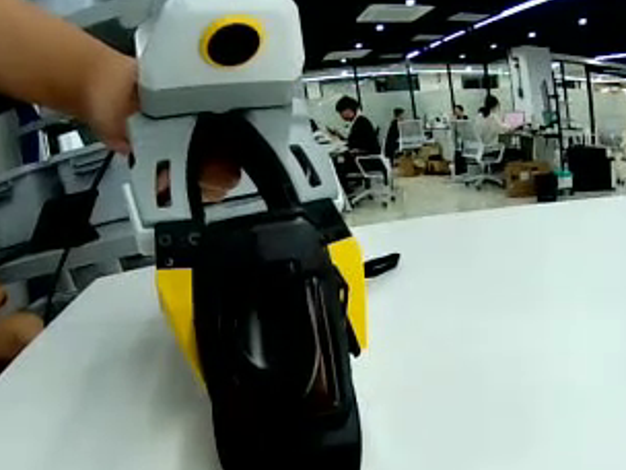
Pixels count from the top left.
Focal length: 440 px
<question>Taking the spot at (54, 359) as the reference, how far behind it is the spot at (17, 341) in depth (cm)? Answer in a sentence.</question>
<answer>The camera's distance to the spot at (17, 341) is greater than its distance to the spot at (54, 359) by 42.0 cm.</answer>
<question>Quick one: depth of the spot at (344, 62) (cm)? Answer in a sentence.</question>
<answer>As far as I can tell, the spot at (344, 62) is 575.2 cm from the camera.</answer>
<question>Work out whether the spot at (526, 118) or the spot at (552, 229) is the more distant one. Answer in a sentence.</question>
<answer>Between the spot at (526, 118) and the spot at (552, 229), the more distant from the lens is the spot at (526, 118).</answer>
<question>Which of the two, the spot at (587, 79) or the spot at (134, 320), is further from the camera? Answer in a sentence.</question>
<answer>Between the spot at (587, 79) and the spot at (134, 320), the greater distance from the camera belongs to the spot at (587, 79).</answer>
